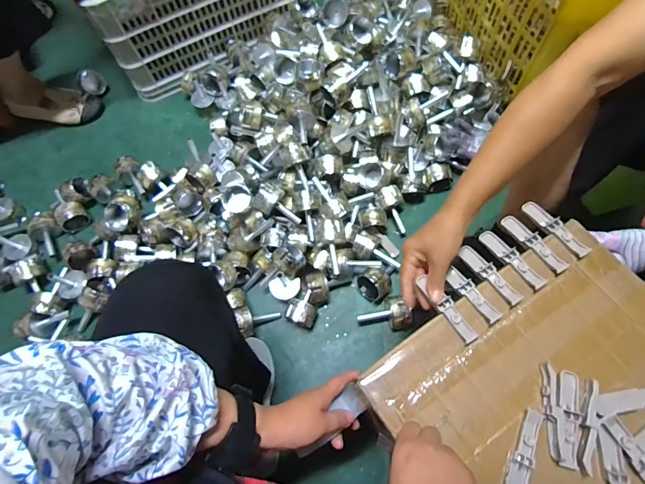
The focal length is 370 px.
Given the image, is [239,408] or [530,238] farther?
[530,238]

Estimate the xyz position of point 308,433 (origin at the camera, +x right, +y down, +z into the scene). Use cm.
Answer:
(-1.5, 20.5, 39.9)

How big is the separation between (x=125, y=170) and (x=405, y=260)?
28.70 inches

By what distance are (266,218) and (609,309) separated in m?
0.596

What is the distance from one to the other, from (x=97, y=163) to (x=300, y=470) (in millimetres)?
889

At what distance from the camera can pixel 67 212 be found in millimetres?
840

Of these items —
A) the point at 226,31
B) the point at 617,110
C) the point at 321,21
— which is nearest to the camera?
the point at 617,110

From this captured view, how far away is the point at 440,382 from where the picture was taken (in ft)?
1.471

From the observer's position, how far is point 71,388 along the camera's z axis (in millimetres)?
282

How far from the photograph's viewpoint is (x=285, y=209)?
0.797 metres

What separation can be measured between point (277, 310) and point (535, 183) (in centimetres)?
53.3

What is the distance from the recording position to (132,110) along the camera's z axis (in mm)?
1009

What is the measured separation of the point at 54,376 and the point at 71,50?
4.371 ft

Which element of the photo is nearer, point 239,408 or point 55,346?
point 55,346

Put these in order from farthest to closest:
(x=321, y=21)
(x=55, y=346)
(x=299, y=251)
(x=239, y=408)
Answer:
(x=321, y=21), (x=299, y=251), (x=239, y=408), (x=55, y=346)

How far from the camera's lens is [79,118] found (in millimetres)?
979

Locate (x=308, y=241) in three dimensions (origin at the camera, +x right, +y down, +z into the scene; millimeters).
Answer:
(-29, -2, 789)

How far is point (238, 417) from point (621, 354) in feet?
1.480

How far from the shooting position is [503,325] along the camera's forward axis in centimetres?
47.0

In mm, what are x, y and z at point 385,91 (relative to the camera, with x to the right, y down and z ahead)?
(140, -337, 830)

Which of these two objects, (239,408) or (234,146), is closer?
(239,408)

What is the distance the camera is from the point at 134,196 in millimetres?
865

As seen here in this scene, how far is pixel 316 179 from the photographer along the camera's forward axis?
77.4 cm
